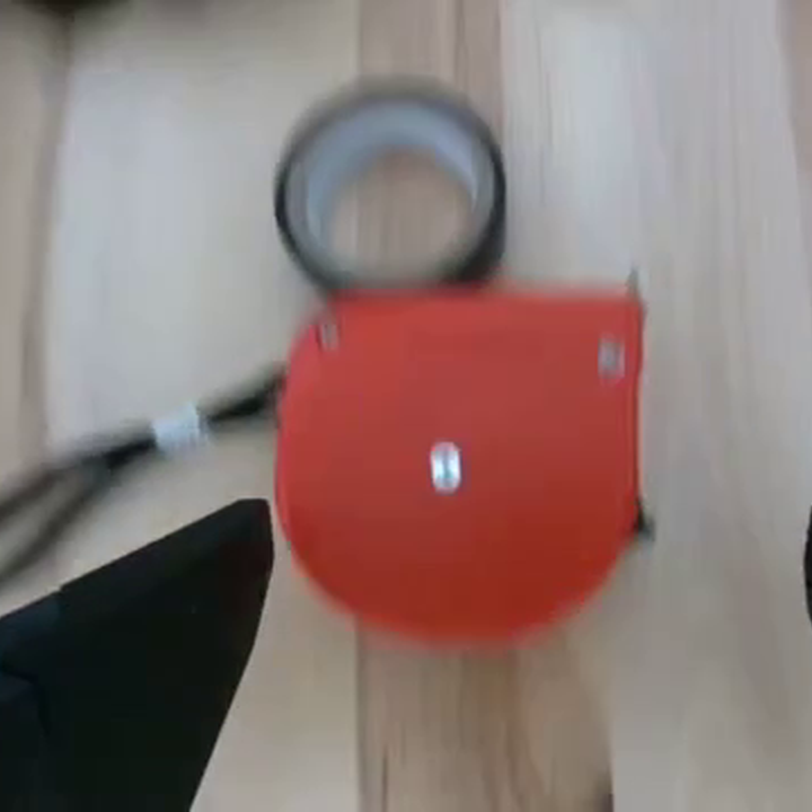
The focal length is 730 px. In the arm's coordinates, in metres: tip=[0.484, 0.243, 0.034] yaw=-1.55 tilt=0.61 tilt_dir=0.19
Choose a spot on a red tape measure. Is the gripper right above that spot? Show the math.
Red tape measure: at (454, 461)
Spot straight below the gripper: (545, 542)
Error right in the picture: about -0.015 m
Error up in the picture: about 0.012 m
Picture right, in the arm's axes = (cos(yaw), sin(yaw)) = (cos(-1.55), sin(-1.55)) = (0.021, -1.000)
Picture up, in the arm's axes = (-sin(yaw), cos(yaw)) = (1.000, 0.021)
Move = error right * picture right + error up * picture up = -0.015 * (0.021, -1.000) + 0.012 * (1.000, 0.021) = (0.012, 0.015) m
Goal = tip + move = (0.484, 0.243) + (0.012, 0.015) = (0.496, 0.258) m
Distance to move = sqrt(0.012^2 + 0.015^2) = 0.019 m
Lined up (within 0.02 m)? 0.019 < 0.02, so yes
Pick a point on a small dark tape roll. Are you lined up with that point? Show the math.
Small dark tape roll: at (393, 204)
Spot straight below the gripper: (545, 542)
Error right in the picture: about -0.030 m
Error up in the picture: about 0.069 m
Picture right, in the arm's axes = (cos(yaw), sin(yaw)) = (cos(-1.55), sin(-1.55)) = (0.021, -1.000)
Picture up, in the arm's axes = (-sin(yaw), cos(yaw)) = (1.000, 0.021)
Move = error right * picture right + error up * picture up = -0.030 * (0.021, -1.000) + 0.069 * (1.000, 0.021) = (0.068, 0.031) m
Goal = tip + move = (0.484, 0.243) + (0.068, 0.031) = (0.552, 0.274) m
Distance to move = sqrt(0.068^2 + 0.031^2) = 0.075 m
Lined up (within 0.02 m)? 0.075 >= 0.02, so no
